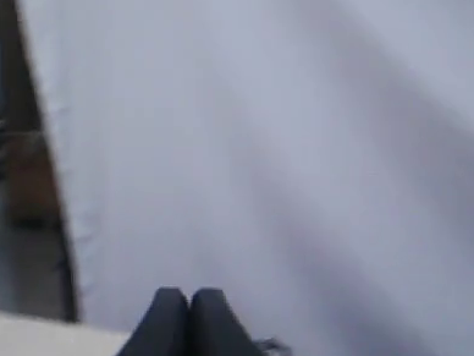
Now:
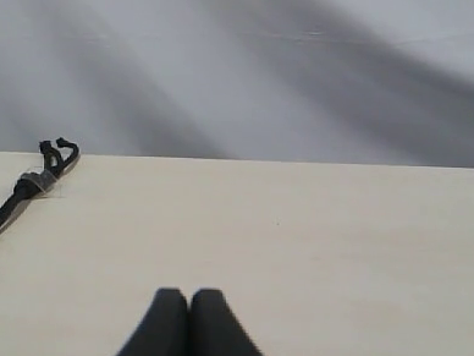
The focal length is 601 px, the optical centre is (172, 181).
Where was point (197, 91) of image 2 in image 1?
[420, 297]
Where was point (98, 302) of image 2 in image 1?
out of view
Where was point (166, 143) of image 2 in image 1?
[383, 350]
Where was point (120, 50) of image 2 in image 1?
[335, 248]
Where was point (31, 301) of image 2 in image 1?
out of view
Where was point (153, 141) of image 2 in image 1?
[367, 346]
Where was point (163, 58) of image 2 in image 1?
[381, 259]
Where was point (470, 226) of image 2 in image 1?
out of view
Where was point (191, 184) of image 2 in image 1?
out of view
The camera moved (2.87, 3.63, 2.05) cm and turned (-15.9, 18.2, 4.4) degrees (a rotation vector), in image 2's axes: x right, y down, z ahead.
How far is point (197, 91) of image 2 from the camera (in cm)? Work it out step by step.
Same point in image 1: (420, 297)
Lens distortion: small
With the camera's turn undone = (420, 297) rotated by (15.9, -18.2, -4.4) degrees = (215, 114)
Disparity in y = 114 - 91 = 23 px
Pixels from centre = 114 - 181 = -67 px
Depth = (focal length * move down - pixels from centre * move ahead) / disparity = (601 * 3.63 - (-67) * 2.05) / 23 = (2181.63 - (-137.35)) / 23 = 2318.98 / 23 = 100.8 cm
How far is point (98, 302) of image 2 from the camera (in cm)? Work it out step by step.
Same point in image 1: out of view, so can't triangulate
Depth by eye: about 47.1 cm
